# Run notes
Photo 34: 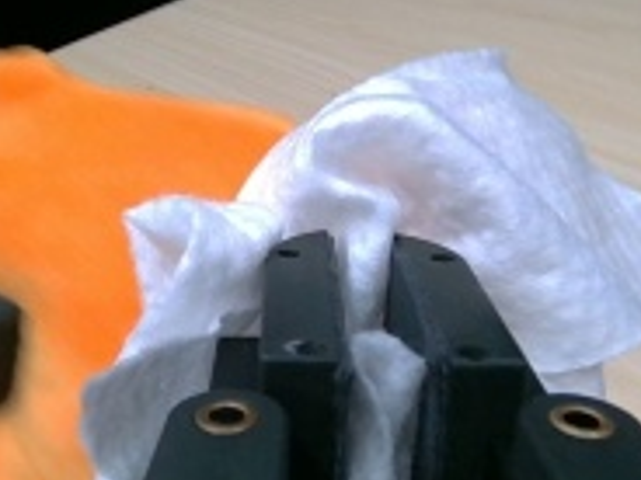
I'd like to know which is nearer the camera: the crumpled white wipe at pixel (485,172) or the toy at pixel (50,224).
The crumpled white wipe is in front.
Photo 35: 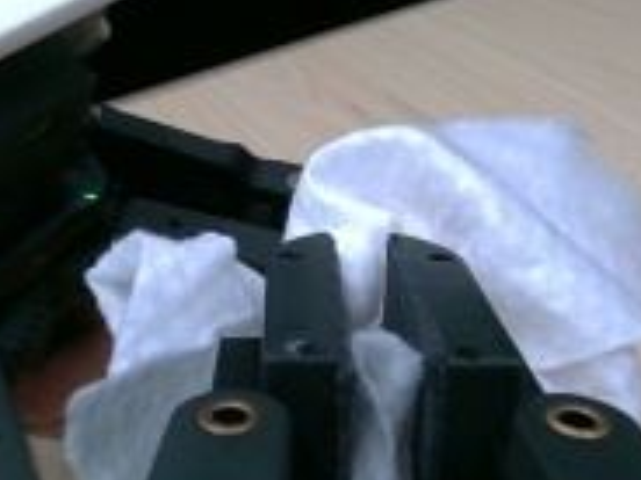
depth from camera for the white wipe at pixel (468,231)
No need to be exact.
The camera is 105 mm from the white wipe at pixel (468,231).
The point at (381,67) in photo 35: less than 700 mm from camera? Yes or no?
yes
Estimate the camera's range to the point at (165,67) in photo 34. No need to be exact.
Approximately 479 mm.
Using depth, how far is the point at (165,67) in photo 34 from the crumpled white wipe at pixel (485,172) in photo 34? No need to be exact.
410 mm
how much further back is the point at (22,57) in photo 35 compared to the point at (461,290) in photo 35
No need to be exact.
The point at (22,57) in photo 35 is farther by 54 mm.
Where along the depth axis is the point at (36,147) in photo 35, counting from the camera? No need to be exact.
Roughly 150 mm.
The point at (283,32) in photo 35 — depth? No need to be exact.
Somewhere near 742 mm.
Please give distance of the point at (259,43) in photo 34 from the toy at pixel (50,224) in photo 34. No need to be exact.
It comes to 375 mm.
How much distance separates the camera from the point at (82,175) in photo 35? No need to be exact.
Roughly 163 mm.
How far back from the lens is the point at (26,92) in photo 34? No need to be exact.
Approximately 162 mm.
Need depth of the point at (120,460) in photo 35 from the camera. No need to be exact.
About 93 mm.
